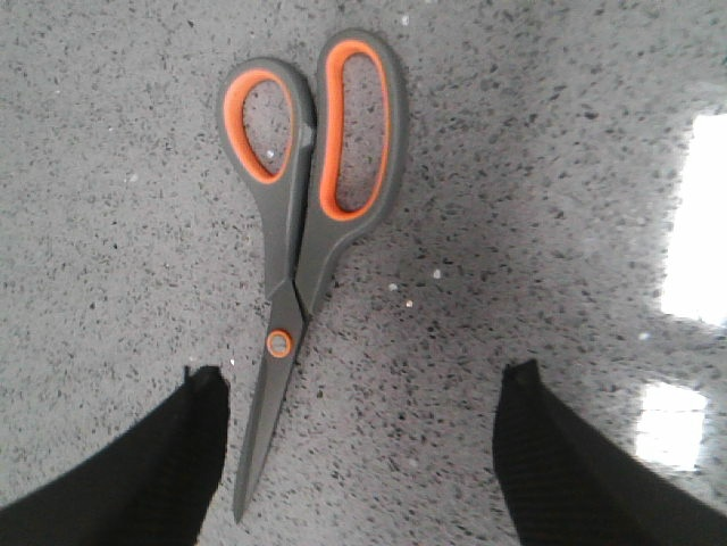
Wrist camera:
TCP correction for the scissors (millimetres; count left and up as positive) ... (19, 5)
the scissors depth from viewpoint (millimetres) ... 212
